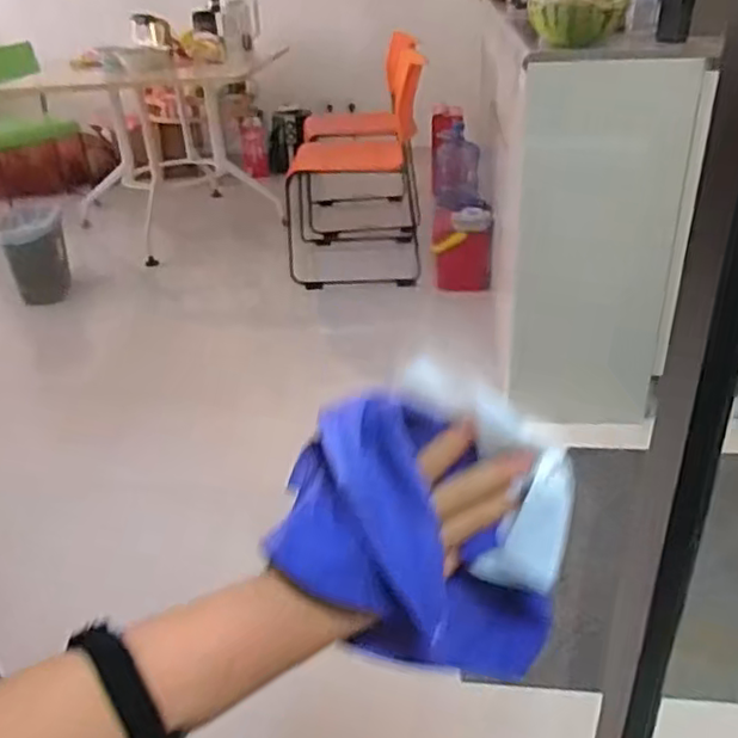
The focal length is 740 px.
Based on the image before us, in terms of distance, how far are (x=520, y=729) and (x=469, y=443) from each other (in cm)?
80.7

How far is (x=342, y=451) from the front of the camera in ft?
1.312

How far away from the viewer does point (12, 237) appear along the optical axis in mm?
2478

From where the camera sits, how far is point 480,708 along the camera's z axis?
1.077 metres

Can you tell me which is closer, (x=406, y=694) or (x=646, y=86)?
(x=406, y=694)

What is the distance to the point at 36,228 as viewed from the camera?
255.7 cm

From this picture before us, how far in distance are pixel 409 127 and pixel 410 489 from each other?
2.300m

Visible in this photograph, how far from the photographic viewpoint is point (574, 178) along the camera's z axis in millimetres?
1630

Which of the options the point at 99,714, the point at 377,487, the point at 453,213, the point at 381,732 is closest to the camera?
the point at 99,714

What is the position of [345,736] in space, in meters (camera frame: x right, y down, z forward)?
(-0.035, 0.551, 1.106)

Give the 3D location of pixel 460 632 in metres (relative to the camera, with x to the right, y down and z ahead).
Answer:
(0.059, 0.171, 0.480)

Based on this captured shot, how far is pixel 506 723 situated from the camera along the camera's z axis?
3.477 ft

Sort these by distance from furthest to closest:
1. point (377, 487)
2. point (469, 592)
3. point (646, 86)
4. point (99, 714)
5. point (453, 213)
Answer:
1. point (453, 213)
2. point (646, 86)
3. point (469, 592)
4. point (377, 487)
5. point (99, 714)

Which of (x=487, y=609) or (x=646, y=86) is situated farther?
(x=646, y=86)

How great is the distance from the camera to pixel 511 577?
43.1 centimetres

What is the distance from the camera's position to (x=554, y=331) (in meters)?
1.733

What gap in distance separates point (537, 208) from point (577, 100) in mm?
261

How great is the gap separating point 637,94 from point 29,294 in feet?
6.957

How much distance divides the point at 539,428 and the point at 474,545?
0.088 m

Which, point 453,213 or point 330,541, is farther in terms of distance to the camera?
point 453,213

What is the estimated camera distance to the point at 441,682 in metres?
1.098

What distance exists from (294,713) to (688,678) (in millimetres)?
667

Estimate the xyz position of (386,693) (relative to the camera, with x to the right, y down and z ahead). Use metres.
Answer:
(0.026, 0.491, 1.116)
